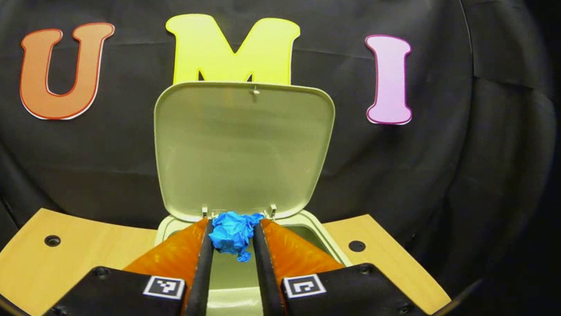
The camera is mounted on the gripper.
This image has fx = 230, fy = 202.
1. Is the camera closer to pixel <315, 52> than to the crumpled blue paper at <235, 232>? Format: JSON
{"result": false}
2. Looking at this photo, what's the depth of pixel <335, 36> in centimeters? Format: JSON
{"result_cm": 48.5}
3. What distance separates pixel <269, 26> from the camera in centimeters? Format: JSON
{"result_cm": 44.5}
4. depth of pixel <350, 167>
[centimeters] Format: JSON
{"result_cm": 61.9}
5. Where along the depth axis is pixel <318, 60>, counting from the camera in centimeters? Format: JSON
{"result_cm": 50.0}
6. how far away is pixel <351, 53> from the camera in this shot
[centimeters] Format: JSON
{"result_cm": 50.7}
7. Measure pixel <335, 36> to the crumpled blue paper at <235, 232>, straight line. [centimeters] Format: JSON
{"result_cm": 56.5}
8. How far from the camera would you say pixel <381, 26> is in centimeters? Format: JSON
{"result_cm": 49.6}
